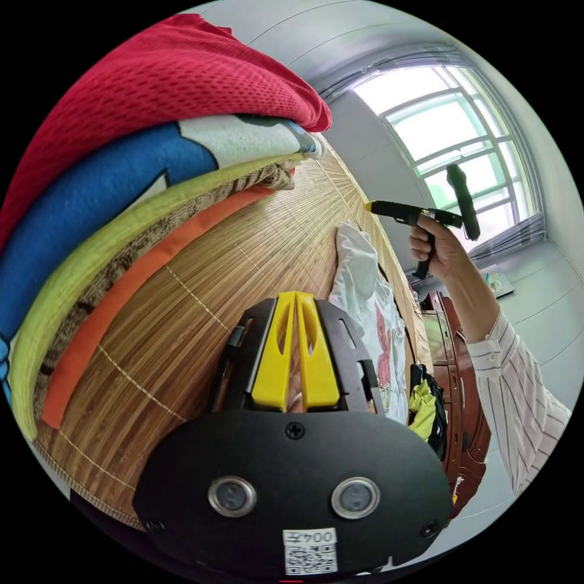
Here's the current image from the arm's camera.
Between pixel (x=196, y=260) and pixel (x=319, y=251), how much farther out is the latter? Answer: 18.6 centimetres
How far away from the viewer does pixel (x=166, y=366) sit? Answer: 9.9 centimetres
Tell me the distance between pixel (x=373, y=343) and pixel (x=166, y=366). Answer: 44.0 centimetres
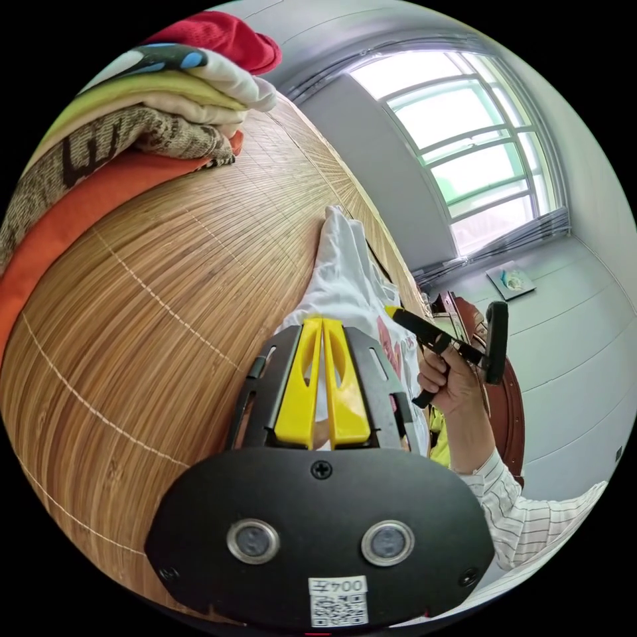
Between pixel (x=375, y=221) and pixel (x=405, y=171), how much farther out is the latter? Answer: 52.7 centimetres
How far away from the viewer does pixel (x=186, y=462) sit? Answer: 7.8 centimetres
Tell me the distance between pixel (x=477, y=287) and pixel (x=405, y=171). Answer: 182.5 centimetres
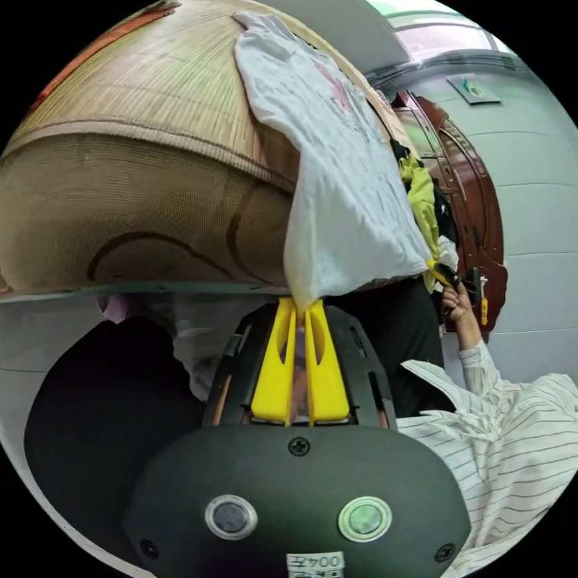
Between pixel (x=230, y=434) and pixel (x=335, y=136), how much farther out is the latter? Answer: 19.6 centimetres
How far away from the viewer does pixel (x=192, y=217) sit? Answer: 14.0 centimetres
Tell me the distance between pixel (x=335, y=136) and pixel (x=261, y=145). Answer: 19.2 centimetres
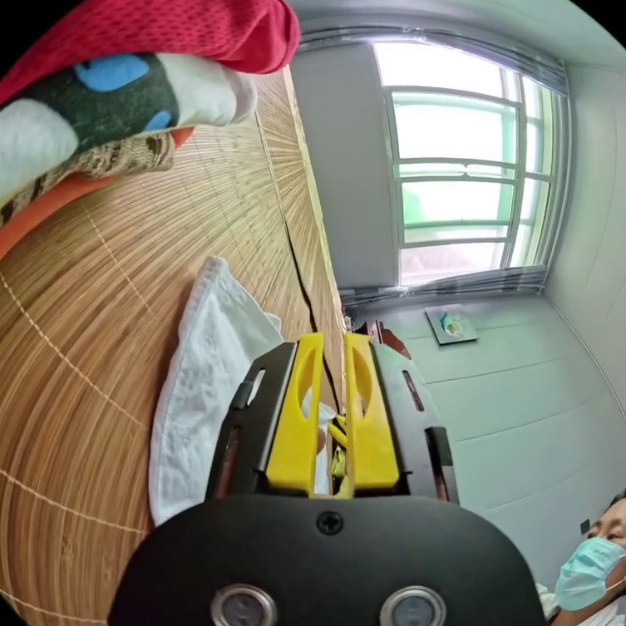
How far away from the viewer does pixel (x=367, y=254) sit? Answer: 271.1 centimetres
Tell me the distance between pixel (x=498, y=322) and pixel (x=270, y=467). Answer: 341.5 centimetres
